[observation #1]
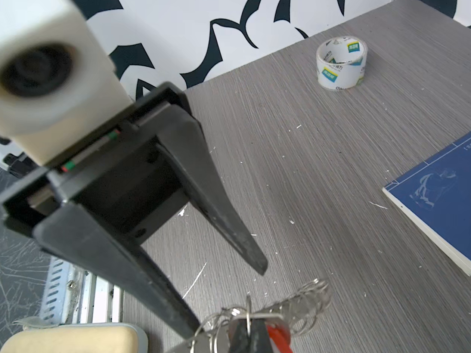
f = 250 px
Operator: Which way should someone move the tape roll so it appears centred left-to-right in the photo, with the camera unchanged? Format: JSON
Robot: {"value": "left"}
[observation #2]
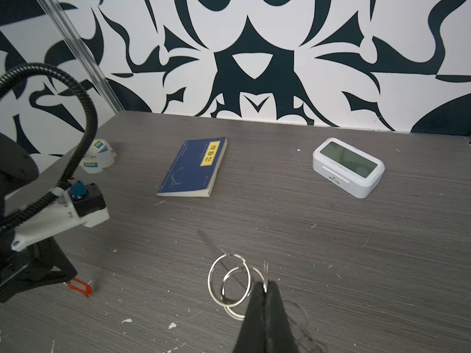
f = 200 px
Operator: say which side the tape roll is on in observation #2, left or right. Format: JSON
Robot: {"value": "left"}
